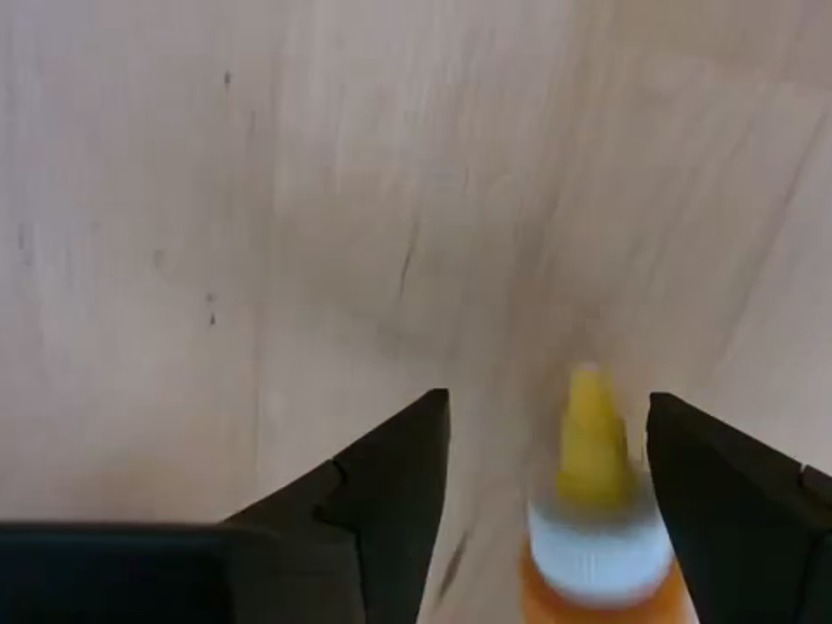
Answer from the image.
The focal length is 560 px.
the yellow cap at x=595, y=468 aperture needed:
0.013 meters
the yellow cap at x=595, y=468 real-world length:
0.028 meters
